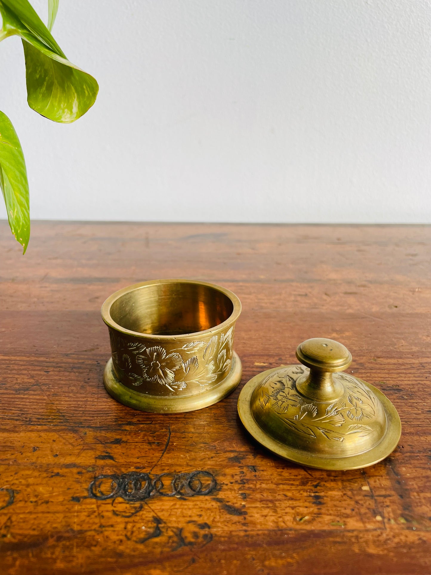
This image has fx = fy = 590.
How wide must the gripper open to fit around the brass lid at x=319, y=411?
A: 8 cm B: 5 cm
A: 8 cm
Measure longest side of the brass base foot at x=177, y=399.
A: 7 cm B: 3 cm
A: 7 cm
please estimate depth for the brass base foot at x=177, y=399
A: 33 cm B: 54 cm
A: 33 cm
